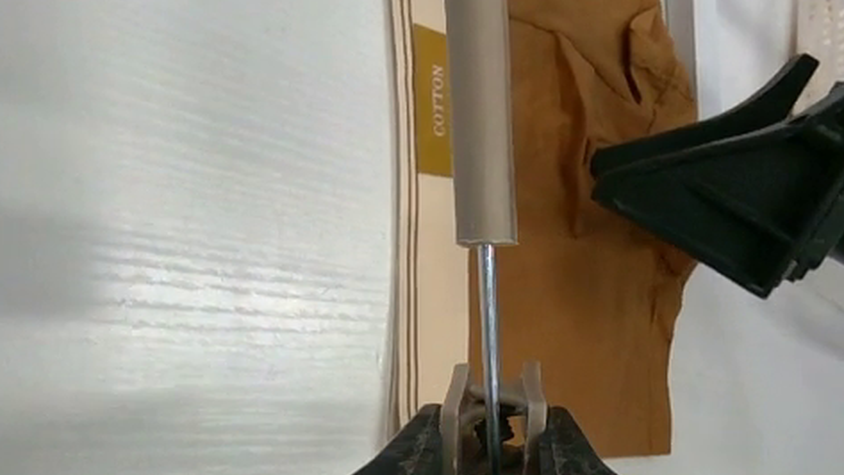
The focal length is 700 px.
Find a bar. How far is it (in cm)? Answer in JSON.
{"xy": [479, 81], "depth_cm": 11.6}
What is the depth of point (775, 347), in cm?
56.4
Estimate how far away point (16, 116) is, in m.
0.17
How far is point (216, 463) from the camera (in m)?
0.21
